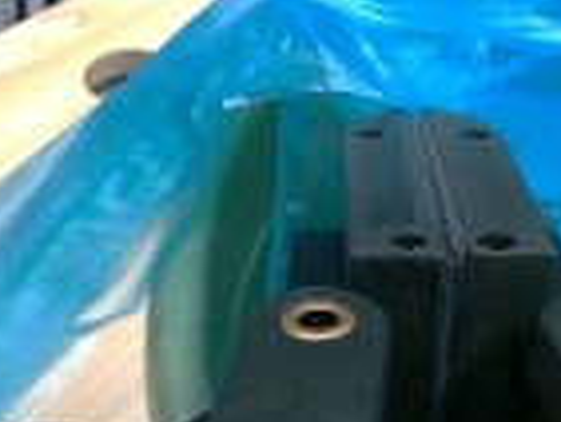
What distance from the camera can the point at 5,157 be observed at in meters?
0.442

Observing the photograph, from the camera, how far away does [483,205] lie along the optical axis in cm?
8.8

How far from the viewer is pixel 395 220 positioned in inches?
3.41

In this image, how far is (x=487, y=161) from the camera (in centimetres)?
9.8

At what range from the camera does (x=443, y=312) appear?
0.271ft

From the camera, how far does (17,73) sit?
0.490 metres

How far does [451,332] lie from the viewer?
83 millimetres

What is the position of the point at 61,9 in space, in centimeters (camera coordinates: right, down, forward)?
(-13.4, -12.4, 53.5)

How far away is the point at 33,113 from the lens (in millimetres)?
466

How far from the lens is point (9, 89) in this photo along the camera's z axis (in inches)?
18.82
